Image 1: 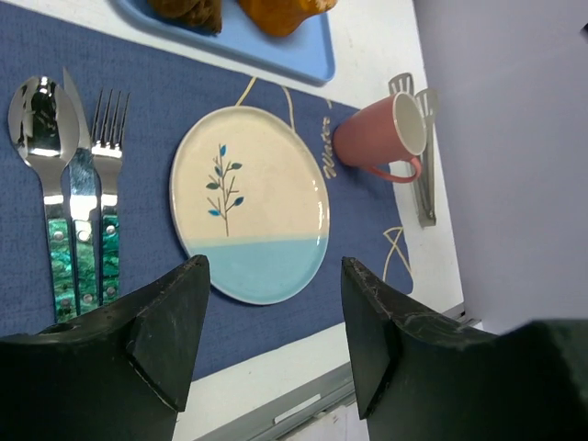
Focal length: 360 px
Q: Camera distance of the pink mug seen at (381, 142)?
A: 44.4 cm
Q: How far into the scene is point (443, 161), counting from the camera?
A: 81.4 cm
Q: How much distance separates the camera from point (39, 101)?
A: 24.1 cm
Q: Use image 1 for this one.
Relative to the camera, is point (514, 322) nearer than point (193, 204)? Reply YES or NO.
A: NO
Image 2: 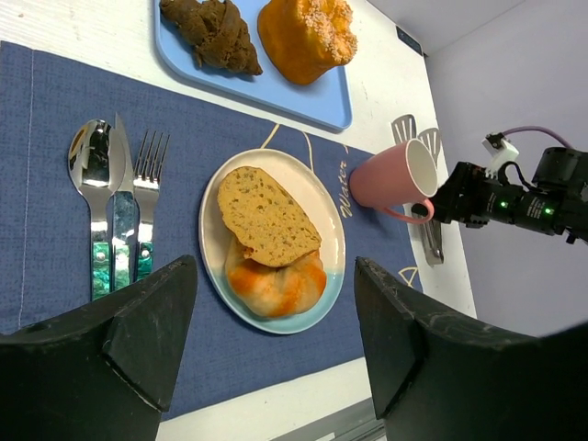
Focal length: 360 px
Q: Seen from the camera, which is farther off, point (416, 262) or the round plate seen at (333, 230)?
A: point (416, 262)
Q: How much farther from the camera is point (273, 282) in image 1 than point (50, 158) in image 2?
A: 11.0 cm
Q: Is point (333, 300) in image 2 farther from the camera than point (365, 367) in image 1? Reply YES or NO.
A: YES
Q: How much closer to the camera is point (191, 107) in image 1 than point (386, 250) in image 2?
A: 20.5 cm
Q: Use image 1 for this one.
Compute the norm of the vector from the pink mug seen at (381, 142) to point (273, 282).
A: 21.7 cm
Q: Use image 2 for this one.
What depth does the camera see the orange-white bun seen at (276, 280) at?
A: 34.7 cm
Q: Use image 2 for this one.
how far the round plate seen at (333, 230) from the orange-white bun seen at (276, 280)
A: 15.4 cm
